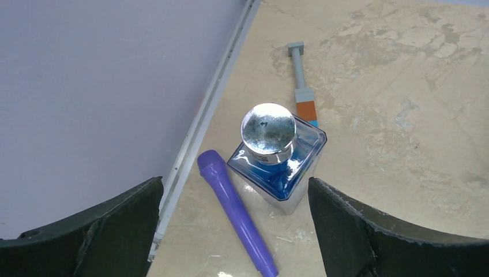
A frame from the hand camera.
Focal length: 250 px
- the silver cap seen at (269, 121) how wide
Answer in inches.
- 1.2 in
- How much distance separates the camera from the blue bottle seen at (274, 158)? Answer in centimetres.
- 14.8 cm
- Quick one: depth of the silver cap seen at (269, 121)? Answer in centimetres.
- 14.5 cm
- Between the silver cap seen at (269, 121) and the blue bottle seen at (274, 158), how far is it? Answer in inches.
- 0.9 in
